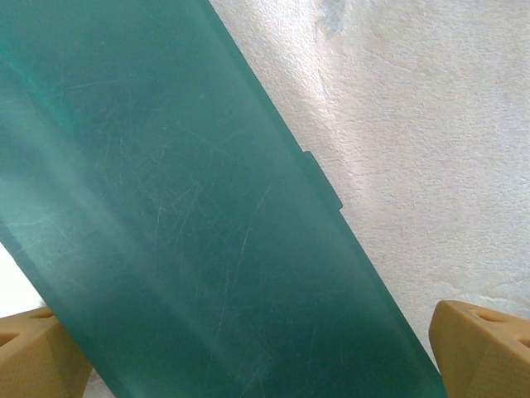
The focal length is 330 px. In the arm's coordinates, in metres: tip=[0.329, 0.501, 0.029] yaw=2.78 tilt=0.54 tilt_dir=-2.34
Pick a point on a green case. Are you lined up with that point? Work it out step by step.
Green case: at (170, 219)
Spot straight below the gripper: (265, 314)
Offset right in the image: about -0.026 m
Offset up in the image: about 0.027 m
Image right, in the arm's axes = (cos(yaw), sin(yaw)) = (cos(2.78), sin(2.78)) = (-0.935, 0.354)
Image up, in the arm's axes = (-sin(yaw), cos(yaw)) = (-0.354, -0.935)
Move = offset right * image right + offset up * image up = -0.026 * (-0.935, 0.354) + 0.027 * (-0.354, -0.935) = (0.015, -0.034) m
Target = tip + move = (0.329, 0.501) + (0.015, -0.034) = (0.344, 0.467) m
Distance to move = sqrt(0.015^2 + (-0.034)^2) = 0.037 m
Lined up (within 0.02 m)? 0.037 >= 0.02, so no
